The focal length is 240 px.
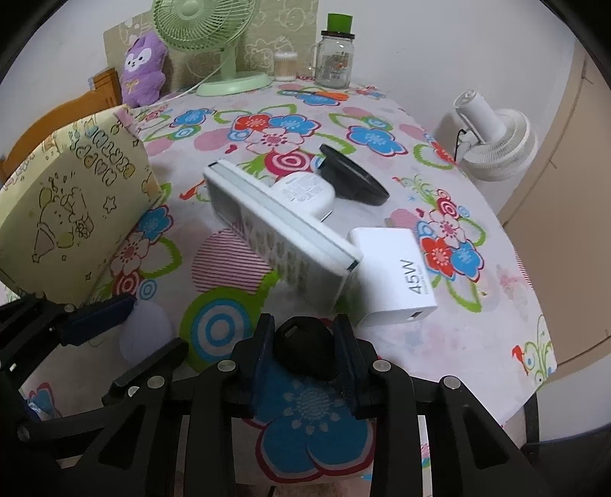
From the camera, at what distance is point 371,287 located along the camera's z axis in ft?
0.398

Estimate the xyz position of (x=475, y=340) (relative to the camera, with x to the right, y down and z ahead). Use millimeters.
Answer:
(123, 56, 129)

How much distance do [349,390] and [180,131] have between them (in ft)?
1.214

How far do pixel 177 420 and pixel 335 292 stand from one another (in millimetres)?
93

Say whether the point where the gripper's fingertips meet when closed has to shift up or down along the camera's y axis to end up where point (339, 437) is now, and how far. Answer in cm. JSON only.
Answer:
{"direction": "down", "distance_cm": 5.6}

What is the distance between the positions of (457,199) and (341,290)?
200mm

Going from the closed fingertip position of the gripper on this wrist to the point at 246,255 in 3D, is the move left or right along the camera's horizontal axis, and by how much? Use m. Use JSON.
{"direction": "left", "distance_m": 0.040}

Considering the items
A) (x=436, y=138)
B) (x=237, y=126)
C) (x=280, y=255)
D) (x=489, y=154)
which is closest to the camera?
(x=280, y=255)

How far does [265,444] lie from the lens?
0.094 metres

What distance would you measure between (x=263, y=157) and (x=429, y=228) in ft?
0.579

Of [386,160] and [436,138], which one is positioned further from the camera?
[436,138]

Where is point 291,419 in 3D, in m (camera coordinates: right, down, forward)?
(-0.006, 0.082, 0.103)

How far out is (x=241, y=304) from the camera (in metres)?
0.139

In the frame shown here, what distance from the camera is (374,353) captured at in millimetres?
90

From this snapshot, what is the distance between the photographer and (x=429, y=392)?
6.6 centimetres

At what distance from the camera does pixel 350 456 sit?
3.59 inches

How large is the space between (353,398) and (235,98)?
0.476m

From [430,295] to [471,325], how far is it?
6.0 cm

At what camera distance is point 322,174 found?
180 millimetres

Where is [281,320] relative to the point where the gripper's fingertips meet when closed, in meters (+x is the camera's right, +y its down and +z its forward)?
(-0.014, -0.002, 0.006)

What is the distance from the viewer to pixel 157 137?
0.269m

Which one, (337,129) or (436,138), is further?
(436,138)

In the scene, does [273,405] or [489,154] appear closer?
[273,405]

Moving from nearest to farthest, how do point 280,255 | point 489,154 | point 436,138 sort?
point 280,255, point 489,154, point 436,138

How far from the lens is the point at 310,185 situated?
17.1 centimetres

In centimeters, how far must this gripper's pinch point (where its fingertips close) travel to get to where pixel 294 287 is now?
2.6

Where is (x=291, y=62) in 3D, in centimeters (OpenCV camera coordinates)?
(-2.8, -46.8, 40.4)
